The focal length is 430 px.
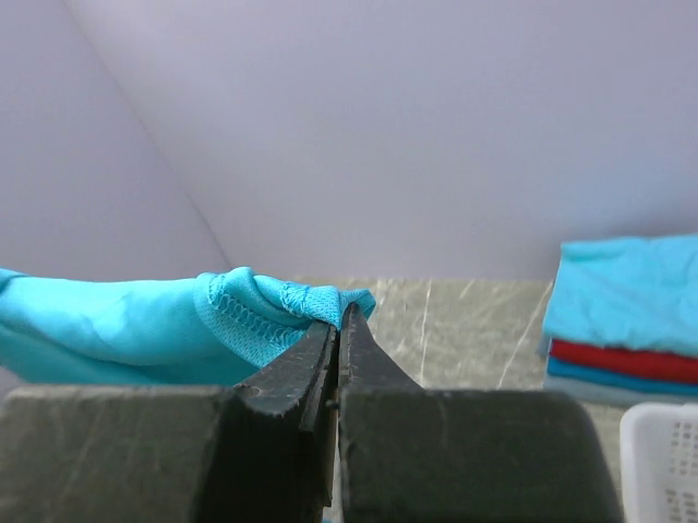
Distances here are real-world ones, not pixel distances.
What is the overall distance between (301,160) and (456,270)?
1.267ft

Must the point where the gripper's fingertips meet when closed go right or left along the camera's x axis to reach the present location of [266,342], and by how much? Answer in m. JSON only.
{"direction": "left", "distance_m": 0.026}

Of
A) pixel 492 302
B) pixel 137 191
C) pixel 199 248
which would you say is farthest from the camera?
pixel 199 248

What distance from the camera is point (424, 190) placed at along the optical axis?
0.790 metres

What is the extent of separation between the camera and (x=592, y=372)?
59.1 centimetres

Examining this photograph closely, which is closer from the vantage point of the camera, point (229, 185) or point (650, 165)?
point (650, 165)

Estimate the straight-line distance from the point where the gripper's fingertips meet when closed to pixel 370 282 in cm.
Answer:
83.5

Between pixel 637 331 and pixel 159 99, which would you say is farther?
pixel 159 99

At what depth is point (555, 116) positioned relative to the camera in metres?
0.619

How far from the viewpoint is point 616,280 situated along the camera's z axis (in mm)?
628

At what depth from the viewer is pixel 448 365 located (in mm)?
734

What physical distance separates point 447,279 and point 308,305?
2.613 feet

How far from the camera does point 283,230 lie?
101.6 centimetres

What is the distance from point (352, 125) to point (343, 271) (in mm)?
381

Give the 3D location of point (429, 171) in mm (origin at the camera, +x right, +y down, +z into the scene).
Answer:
(126, -155, 759)

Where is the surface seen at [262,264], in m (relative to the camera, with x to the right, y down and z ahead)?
(-0.252, 0.012, 1.138)

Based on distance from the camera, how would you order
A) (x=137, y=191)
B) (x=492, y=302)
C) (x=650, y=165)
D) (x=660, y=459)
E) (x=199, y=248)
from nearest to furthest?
(x=660, y=459), (x=650, y=165), (x=492, y=302), (x=137, y=191), (x=199, y=248)

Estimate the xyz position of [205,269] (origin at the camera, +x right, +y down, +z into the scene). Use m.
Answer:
(-0.401, 0.027, 1.132)

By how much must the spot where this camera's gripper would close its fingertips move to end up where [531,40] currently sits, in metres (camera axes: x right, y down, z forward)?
(0.238, -0.311, 0.419)

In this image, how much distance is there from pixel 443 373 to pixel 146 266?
2.299 feet

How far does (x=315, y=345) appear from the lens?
4.00 inches

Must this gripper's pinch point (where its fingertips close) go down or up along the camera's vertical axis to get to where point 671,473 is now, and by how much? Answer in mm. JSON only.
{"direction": "down", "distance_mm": 231}

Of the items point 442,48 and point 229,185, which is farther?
point 229,185

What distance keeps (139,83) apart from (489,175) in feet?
2.409

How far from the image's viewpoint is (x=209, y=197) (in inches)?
41.12

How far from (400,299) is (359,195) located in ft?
0.763

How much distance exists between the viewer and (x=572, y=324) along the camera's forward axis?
1.992 ft
